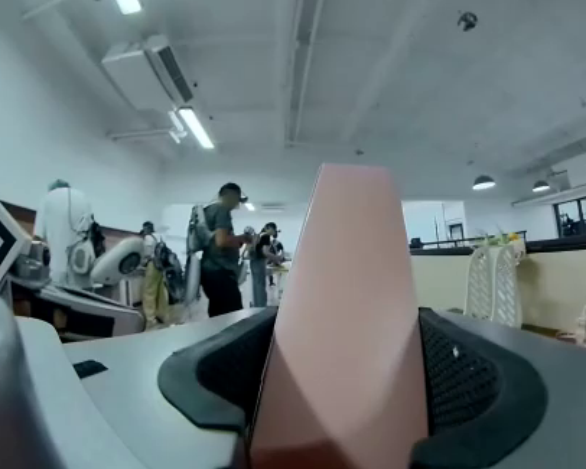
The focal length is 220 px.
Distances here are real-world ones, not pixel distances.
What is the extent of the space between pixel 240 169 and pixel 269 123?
128.8cm

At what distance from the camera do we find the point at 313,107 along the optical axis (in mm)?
3370

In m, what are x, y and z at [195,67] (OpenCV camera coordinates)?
(-1.415, -2.123, 2.390)

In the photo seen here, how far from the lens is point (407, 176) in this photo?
14.344 feet

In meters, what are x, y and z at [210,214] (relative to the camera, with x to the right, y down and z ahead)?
(-0.688, -0.155, 1.815)

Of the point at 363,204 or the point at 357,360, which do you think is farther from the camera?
the point at 363,204

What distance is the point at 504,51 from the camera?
1360 millimetres

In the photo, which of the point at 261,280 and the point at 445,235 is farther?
the point at 445,235

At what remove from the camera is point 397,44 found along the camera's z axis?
1.828m

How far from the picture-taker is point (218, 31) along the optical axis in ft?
6.111

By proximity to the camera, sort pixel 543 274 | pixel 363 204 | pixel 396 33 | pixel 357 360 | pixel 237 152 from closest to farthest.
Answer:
pixel 357 360 < pixel 363 204 < pixel 543 274 < pixel 396 33 < pixel 237 152

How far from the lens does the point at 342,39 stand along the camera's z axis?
1.971 m

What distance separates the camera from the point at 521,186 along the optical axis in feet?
14.080

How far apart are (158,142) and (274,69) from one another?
10.056 ft

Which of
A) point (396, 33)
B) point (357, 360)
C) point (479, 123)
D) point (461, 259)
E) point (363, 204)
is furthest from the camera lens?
point (479, 123)

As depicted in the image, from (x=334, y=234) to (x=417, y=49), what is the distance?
3.270m

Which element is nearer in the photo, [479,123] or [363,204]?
[363,204]

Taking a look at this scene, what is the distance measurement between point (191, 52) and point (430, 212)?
19.993ft

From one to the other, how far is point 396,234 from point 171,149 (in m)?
5.388

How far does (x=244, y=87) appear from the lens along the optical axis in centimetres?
282.2

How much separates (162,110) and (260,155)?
2.385 m

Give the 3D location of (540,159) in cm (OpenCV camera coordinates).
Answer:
(640.1, -181.3, 316.9)

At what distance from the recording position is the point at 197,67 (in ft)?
7.862
